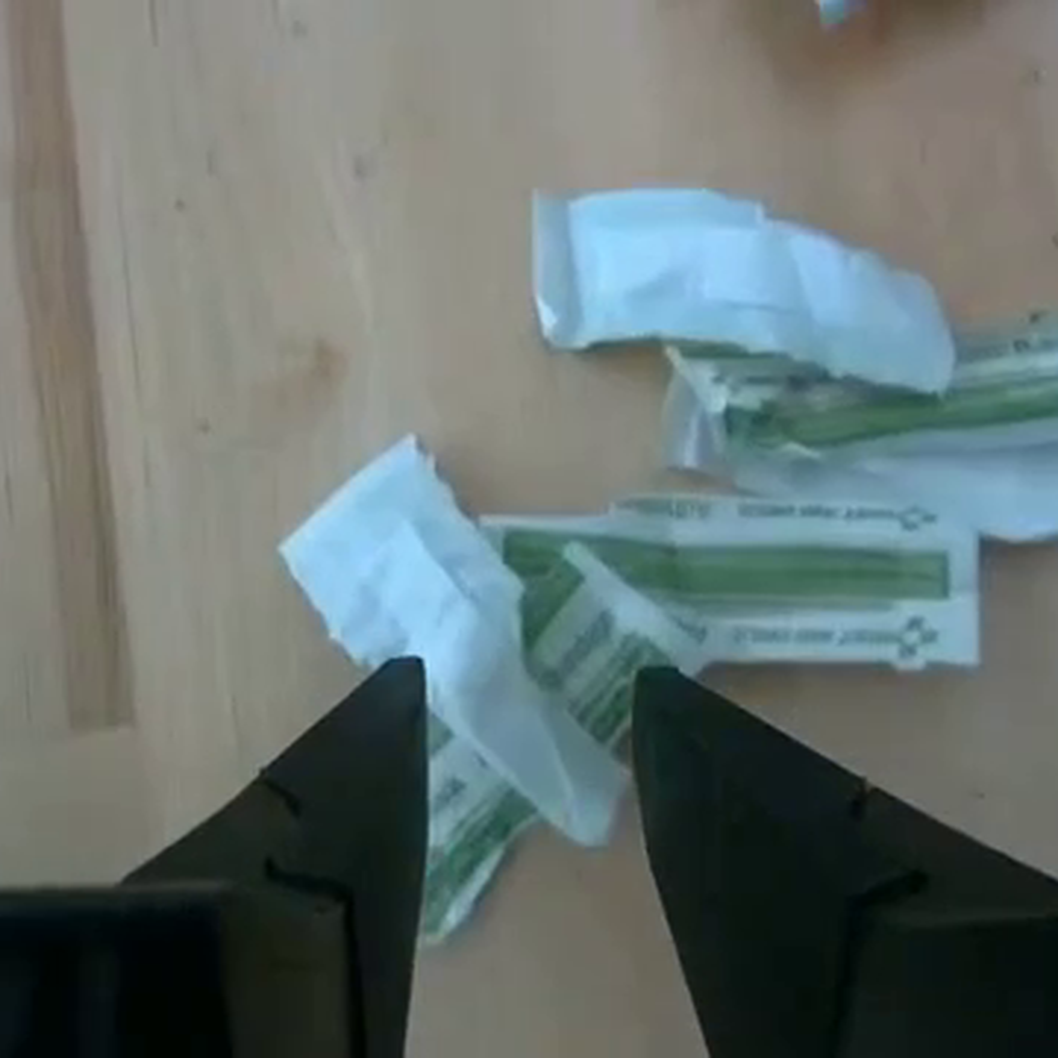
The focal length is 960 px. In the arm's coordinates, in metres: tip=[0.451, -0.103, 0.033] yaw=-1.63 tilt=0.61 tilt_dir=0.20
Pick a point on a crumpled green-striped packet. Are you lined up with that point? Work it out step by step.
Crumpled green-striped packet: pixel (486, 662)
Where the gripper would land, going straight down: (548, 710)
Gap right in the picture ≈ -0.007 m
Gap up in the picture ≈ 0.006 m
Picture right, in the arm's axes = (cos(yaw), sin(yaw)) = (cos(-1.63), sin(-1.63)) = (-0.059, -0.998)
Picture up, in the arm's axes = (-sin(yaw), cos(yaw)) = (0.998, -0.059)
Move = gap right · picture right + gap up · picture up = -0.007 · (-0.059, -0.998) + 0.006 · (0.998, -0.059) = (0.006, 0.007) m
New position = tip + move = (0.451, -0.103) + (0.006, 0.007) = (0.457, -0.096) m
Length of the move = √(0.006² + 0.007²) = 0.009 m
Lined up (within 0.02 m)? 0.009 < 0.02, so yes
